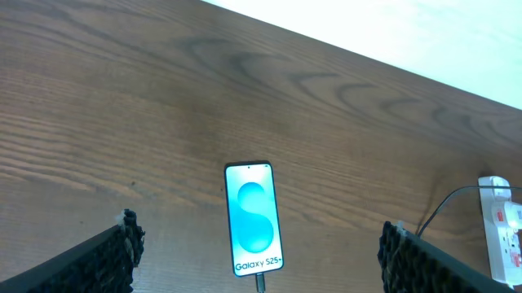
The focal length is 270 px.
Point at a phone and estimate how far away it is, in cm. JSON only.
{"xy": [256, 247], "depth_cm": 38.2}
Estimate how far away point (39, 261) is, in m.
0.31
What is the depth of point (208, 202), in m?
0.39
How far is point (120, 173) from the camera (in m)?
0.36
